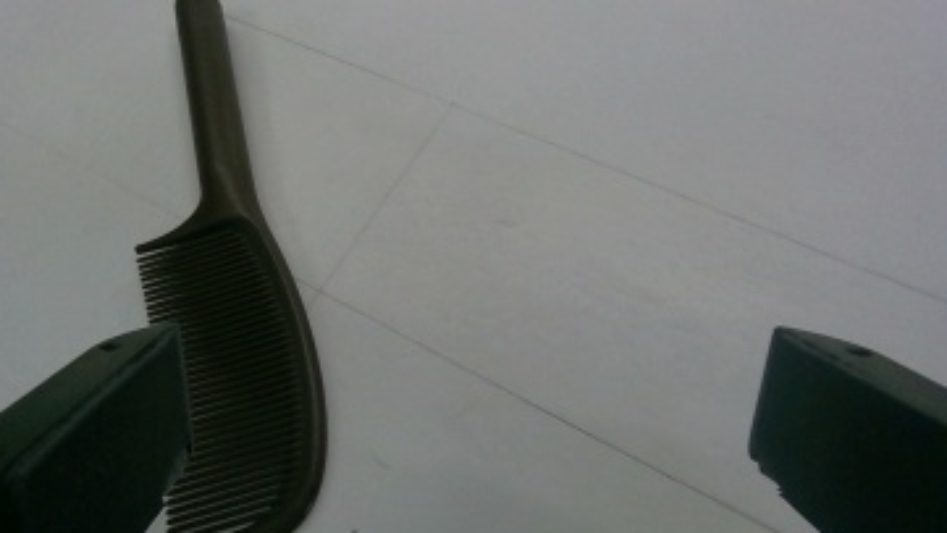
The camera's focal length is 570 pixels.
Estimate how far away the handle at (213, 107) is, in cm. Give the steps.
Actual size ≈ 1.6 cm
Edge pixels: (193, 110), (237, 105)
Apparent size = √((237 - 193)² + (110 - 105)²) = 44 px
Distance = focal length × actual size / apparent size = 570 × 1.6 / 44 = 20.7 cm
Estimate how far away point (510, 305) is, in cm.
18.8
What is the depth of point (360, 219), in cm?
20.4
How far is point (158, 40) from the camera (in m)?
0.246
